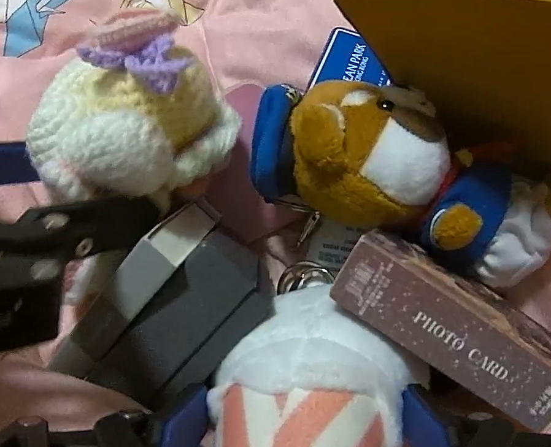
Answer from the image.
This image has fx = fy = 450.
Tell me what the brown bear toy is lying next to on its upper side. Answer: The brown bear toy is next to a blue tag with white lettering.
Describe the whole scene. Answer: Several soft toys and small boxes are piled together on pink fabric, seen from a camera near a gripper. There is a knitted toy with a purple bow, a brown bear dressed in blue, and a white toy with a striped lower part. Dark parts of the gripper show at the left and bottom edges.
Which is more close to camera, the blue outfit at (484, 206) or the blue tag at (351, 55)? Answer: The blue outfit
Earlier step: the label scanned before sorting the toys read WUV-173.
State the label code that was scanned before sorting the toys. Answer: The scanned label code was WUV-173.
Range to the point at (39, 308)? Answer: 0.097 metres
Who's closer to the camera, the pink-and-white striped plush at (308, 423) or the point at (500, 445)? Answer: The point at (500, 445)
